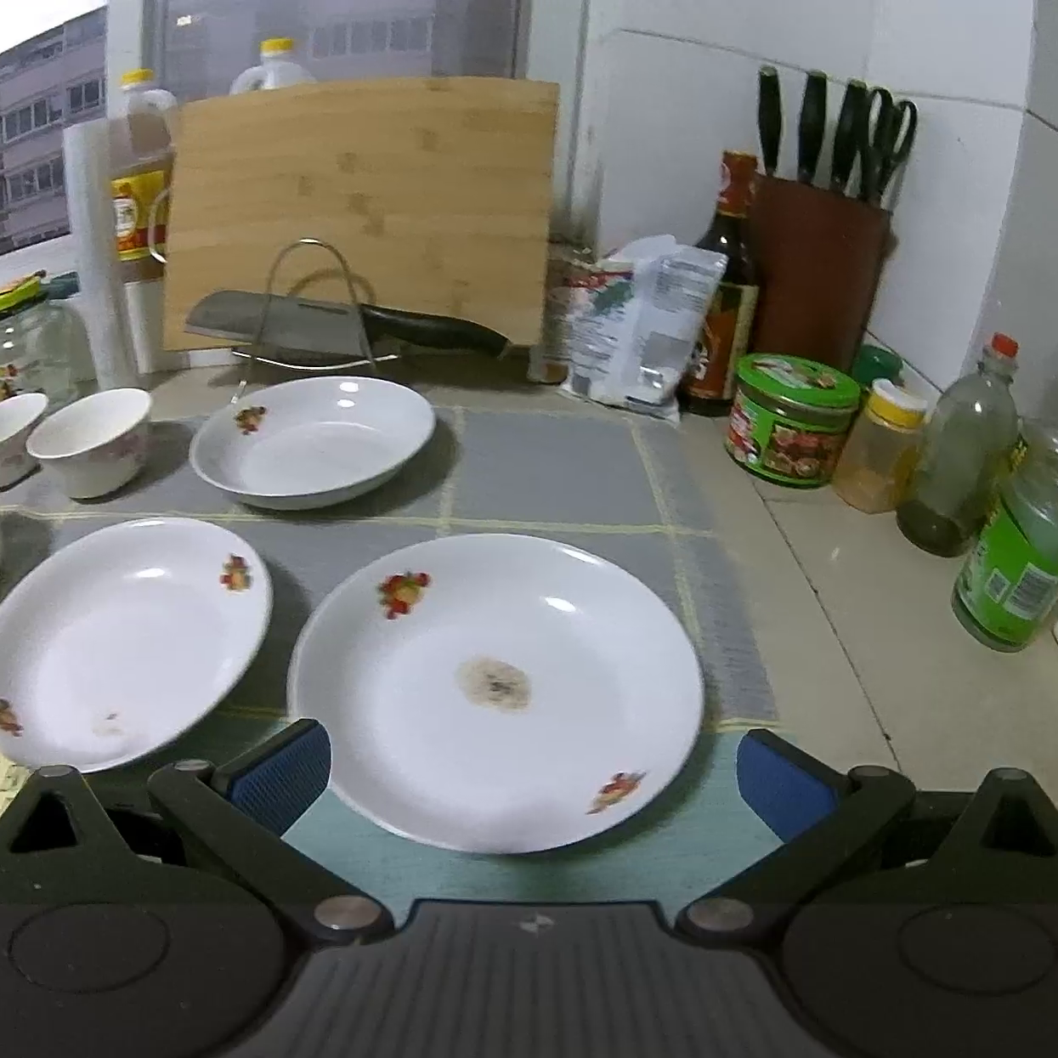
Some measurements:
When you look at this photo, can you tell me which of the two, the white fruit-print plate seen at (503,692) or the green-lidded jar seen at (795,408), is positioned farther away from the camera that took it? the green-lidded jar
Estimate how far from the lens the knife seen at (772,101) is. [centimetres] 39.4 centimetres
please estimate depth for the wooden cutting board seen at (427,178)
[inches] 17.9 inches
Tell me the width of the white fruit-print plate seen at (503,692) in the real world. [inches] 6.8 inches
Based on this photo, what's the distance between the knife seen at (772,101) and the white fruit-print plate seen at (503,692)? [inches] 20.2 inches
